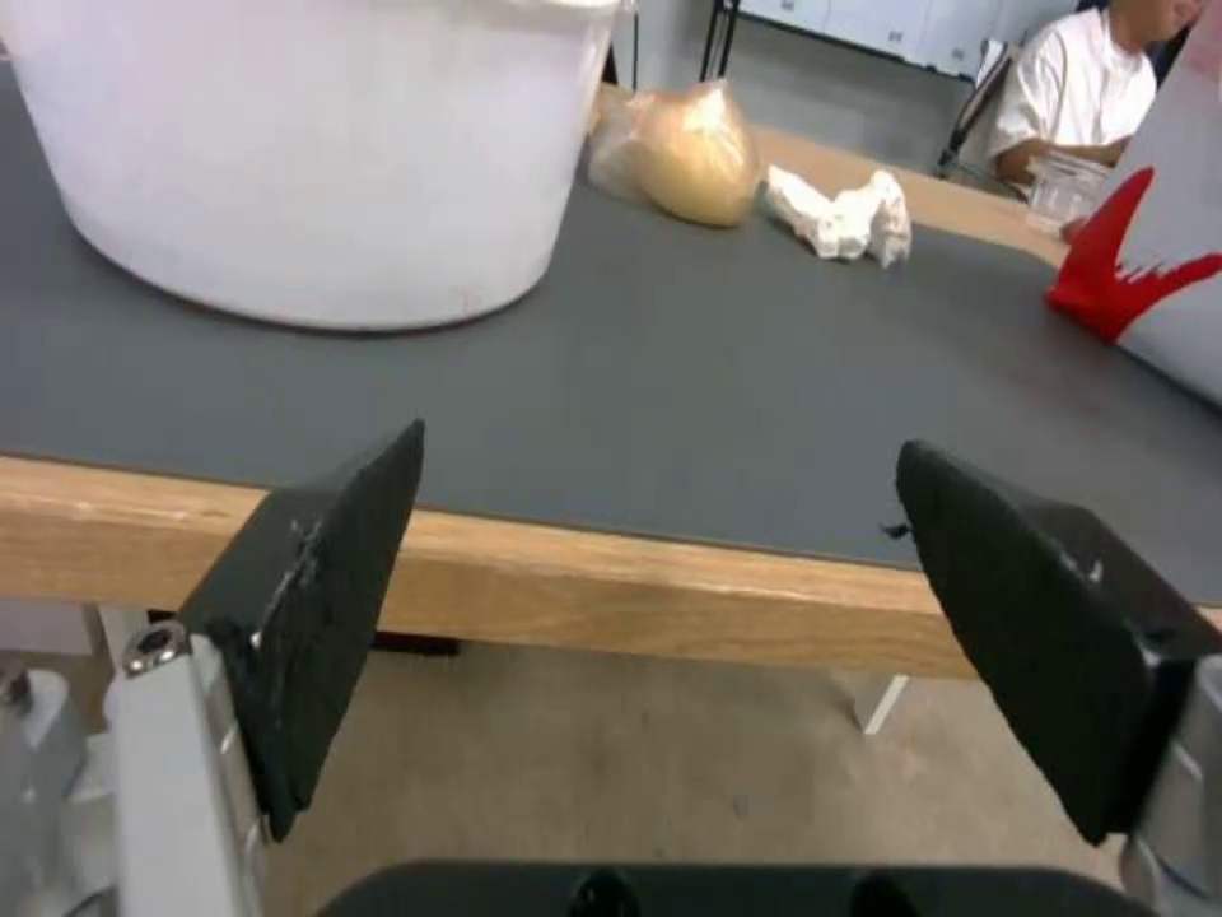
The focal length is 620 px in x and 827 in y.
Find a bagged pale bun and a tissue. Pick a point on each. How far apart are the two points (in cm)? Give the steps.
Bagged pale bun: pixel (698, 161), depth ≈ 37.0 cm
Tissue: pixel (867, 218), depth ≈ 41.6 cm
Gap in the image plane ≈ 12.2 cm
Depth gap = 41.6 − 37.0 = 4.6 cm
Distance = √(gap in the image plane² + depth gap²) = √(12.2² + 4.6²) = 13.0 cm
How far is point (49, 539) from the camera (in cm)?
14.5
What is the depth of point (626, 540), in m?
0.178
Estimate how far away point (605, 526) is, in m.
0.177
